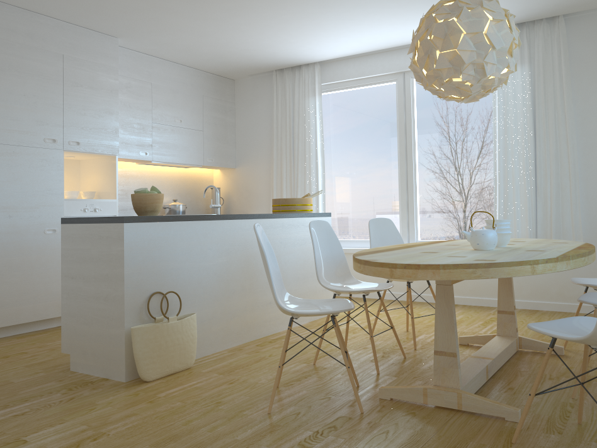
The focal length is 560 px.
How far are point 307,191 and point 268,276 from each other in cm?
382

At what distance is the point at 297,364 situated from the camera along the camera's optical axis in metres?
3.55

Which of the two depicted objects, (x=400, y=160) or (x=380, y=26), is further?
(x=400, y=160)

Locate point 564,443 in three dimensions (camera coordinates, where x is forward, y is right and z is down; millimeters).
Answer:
(2271, 1066, 879)

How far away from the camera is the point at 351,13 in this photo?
482 centimetres

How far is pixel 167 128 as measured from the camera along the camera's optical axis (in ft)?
20.4

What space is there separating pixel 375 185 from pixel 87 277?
359 cm

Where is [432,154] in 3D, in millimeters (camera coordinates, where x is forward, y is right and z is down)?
(5839, 1422, -739)

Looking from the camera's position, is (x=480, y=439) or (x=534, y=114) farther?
(x=534, y=114)

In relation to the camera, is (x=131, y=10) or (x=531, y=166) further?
(x=531, y=166)

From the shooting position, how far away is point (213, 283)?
12.8 feet

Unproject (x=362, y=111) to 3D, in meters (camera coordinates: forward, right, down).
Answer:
(6.28, 0.73, -1.28)

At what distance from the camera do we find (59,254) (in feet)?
16.1

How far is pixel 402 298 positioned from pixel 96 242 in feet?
11.6

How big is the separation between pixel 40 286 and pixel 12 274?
268 millimetres

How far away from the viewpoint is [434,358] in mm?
2744

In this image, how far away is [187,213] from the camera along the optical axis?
7.02 meters

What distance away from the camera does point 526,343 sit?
12.2 ft

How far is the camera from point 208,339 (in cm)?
384

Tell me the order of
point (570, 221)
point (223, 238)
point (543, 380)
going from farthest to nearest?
point (570, 221), point (223, 238), point (543, 380)

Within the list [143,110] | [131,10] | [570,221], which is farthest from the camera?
[143,110]

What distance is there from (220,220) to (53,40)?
7.91 ft

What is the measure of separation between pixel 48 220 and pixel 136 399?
2.44 m
